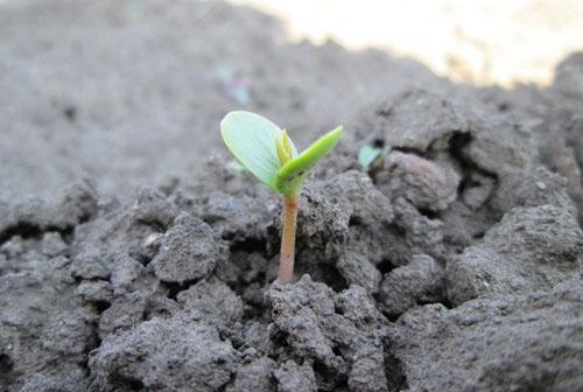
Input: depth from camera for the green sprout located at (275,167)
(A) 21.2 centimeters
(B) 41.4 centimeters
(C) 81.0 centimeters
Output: A
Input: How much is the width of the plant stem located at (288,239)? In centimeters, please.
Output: 0.3 centimeters
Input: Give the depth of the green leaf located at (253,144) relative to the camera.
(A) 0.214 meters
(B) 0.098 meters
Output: A
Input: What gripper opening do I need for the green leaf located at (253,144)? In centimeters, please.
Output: 1.3 centimeters
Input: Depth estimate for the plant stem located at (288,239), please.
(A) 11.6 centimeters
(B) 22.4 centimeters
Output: B
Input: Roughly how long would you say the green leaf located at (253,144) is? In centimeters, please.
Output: 2.2 centimeters
